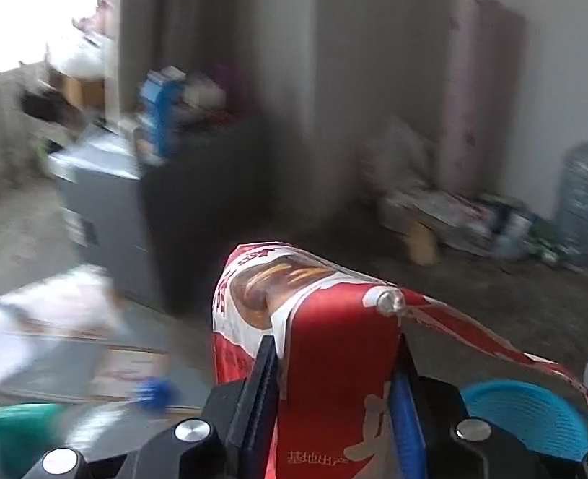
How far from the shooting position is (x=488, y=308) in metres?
1.107

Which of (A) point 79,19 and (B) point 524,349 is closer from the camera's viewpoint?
(B) point 524,349

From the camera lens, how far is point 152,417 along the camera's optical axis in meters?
0.333

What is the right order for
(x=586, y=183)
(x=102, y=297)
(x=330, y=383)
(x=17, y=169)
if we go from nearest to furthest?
(x=330, y=383) < (x=102, y=297) < (x=586, y=183) < (x=17, y=169)

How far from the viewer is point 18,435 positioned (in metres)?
0.258

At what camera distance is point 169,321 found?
1127 mm

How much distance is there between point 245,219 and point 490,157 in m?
0.952

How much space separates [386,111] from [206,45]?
0.696 m

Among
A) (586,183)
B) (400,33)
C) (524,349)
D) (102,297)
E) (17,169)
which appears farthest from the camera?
(17,169)

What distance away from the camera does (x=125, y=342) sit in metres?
0.408

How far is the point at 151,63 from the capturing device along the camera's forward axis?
1.288 meters

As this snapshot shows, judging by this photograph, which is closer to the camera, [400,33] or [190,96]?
[190,96]

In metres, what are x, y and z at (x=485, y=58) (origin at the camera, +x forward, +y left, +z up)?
(1.285, -0.624, 0.604)

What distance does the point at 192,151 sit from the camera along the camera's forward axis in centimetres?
108.8

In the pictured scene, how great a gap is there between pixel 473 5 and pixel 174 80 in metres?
0.935

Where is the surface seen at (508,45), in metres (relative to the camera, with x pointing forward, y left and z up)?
(1.332, -0.744, 0.693)

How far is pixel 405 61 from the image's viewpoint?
5.134 feet

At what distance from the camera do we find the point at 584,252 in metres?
1.192

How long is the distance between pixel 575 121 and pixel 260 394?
1586 mm

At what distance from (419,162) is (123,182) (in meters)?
1.031

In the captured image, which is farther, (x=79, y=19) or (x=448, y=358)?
(x=79, y=19)

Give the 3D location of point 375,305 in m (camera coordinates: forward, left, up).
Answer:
(0.108, -0.020, -0.016)

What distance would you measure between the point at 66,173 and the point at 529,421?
1203 mm
